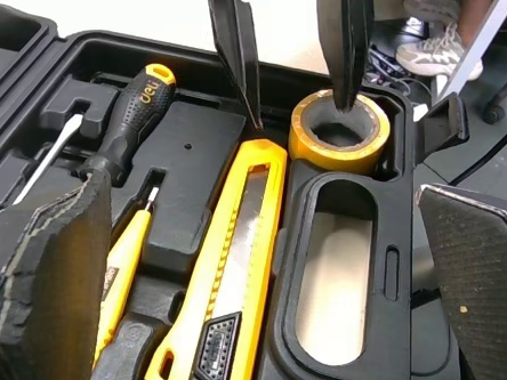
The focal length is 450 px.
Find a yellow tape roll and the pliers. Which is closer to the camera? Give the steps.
Yellow tape roll: pixel (316, 118), depth ≈ 22.4 cm
Pliers: pixel (346, 9), depth ≈ 18.5 cm
Comparison: 18.5 < 22.4
Closer to the camera: pliers
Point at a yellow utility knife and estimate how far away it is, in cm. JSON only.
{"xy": [202, 364], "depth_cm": 15.1}
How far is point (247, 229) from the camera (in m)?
0.191
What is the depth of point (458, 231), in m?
0.085
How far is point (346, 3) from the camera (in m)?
0.183
